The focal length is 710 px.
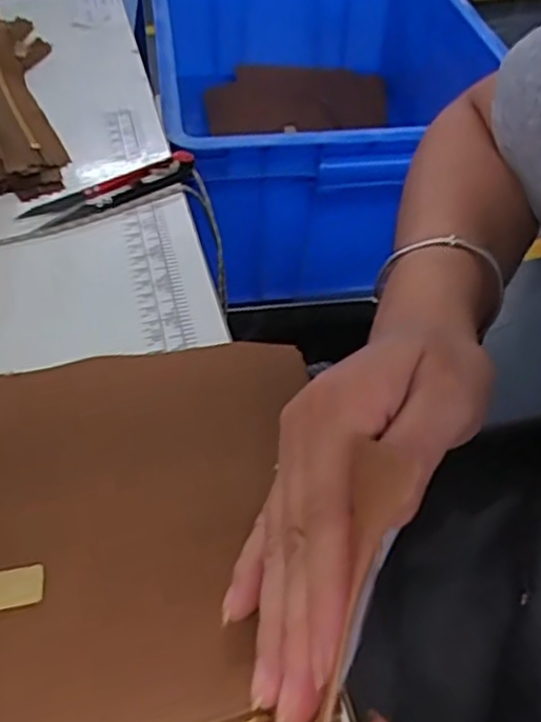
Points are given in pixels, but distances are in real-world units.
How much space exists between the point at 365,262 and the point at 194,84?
0.458m

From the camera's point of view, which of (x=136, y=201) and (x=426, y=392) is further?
(x=136, y=201)

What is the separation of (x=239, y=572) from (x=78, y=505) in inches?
2.77

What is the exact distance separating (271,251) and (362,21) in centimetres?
48.2

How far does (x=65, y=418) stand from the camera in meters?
0.310

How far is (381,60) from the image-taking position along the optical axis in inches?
39.40

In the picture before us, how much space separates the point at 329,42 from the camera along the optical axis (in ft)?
3.241

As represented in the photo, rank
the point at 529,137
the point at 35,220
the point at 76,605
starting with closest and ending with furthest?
the point at 76,605
the point at 529,137
the point at 35,220

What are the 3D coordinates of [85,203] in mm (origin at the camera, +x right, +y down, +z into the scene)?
(-105, -90, 409)

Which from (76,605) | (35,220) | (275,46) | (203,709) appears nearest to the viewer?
(203,709)

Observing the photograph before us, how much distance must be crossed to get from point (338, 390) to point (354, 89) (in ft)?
2.882

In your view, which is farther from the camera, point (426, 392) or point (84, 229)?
point (84, 229)

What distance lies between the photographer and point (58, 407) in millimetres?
313

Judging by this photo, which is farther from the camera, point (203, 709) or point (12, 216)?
point (12, 216)

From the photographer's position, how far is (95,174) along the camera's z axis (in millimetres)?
644

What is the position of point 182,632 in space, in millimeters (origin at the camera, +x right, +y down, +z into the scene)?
(-29, 92, 248)

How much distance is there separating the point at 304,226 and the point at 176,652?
0.482 metres

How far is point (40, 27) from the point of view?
1.762ft

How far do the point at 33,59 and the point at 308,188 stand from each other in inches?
9.57

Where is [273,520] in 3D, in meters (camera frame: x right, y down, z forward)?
(0.001, 0.055, 0.249)

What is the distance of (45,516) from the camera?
0.905 ft

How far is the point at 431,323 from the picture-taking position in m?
0.279

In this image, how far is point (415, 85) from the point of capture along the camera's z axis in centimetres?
97.2
